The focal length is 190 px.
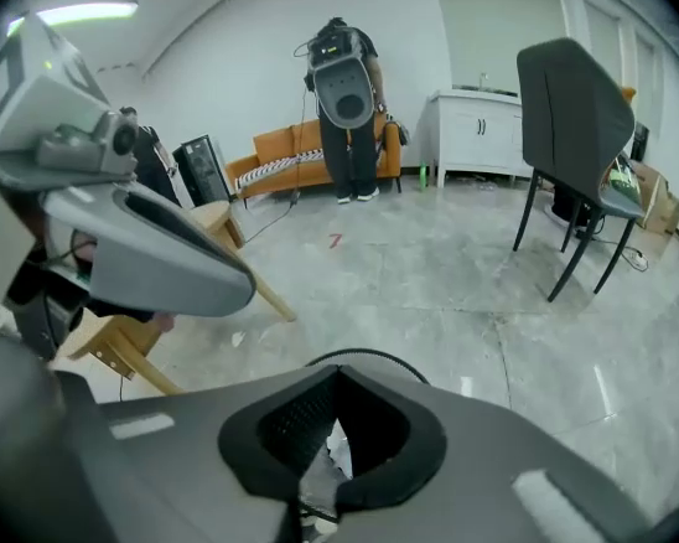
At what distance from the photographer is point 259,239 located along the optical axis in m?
1.25

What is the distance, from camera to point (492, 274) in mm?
640

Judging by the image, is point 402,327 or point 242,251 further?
point 242,251

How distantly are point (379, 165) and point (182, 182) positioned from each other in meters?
3.33

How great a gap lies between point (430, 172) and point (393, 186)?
52.6cm

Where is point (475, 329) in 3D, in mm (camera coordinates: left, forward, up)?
(-427, 499, -181)

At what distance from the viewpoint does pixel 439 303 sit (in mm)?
602

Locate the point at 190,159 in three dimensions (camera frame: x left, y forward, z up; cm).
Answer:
(197.9, 188.2, 149.5)

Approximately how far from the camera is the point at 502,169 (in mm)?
1156

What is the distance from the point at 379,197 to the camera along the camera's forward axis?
143.4 centimetres

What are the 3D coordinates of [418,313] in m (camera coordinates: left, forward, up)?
(-0.264, 0.593, -0.139)

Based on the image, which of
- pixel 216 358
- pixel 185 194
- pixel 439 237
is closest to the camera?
pixel 216 358

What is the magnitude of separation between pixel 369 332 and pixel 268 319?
0.39 metres

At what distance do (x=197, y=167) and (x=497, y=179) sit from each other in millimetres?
3600

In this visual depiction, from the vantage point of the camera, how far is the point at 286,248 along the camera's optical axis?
1.08 metres

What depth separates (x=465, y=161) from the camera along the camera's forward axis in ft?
4.06

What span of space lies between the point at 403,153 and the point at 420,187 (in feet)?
1.87

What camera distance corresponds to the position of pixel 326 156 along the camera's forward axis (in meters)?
1.26

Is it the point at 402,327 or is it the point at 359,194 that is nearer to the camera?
the point at 402,327

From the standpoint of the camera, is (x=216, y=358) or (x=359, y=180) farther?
(x=359, y=180)

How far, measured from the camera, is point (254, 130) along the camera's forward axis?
1.87 meters

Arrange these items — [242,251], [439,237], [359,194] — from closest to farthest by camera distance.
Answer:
[439,237] < [242,251] < [359,194]

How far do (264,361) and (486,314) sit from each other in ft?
2.48
